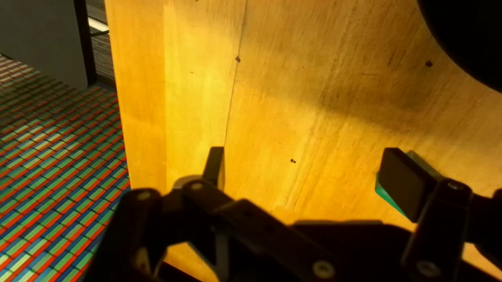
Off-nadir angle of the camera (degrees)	42
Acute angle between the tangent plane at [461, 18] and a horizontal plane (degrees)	72
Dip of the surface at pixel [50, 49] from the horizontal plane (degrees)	2
